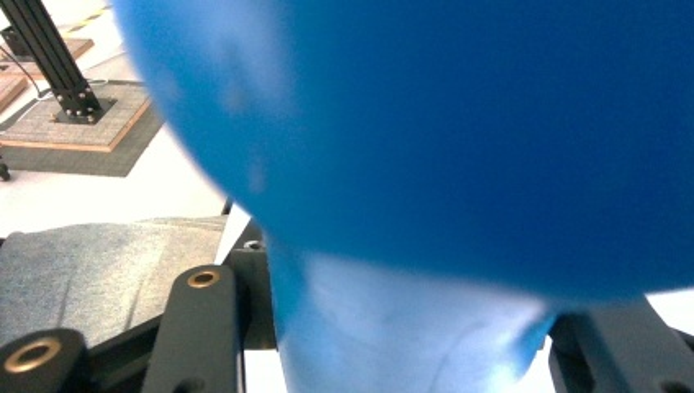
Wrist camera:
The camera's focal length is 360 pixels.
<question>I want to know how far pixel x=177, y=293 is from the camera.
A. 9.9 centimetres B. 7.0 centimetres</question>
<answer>B.</answer>
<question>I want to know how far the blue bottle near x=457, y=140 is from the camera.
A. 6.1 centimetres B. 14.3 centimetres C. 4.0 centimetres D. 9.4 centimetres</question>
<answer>C.</answer>
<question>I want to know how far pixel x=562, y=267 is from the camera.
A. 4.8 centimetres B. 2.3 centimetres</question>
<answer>A.</answer>
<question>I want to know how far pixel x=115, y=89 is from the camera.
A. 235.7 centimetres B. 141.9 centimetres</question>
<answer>B.</answer>
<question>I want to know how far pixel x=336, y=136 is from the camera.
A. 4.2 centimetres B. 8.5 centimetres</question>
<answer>A.</answer>
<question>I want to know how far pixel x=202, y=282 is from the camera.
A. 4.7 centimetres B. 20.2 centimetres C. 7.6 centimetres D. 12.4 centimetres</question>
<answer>C.</answer>
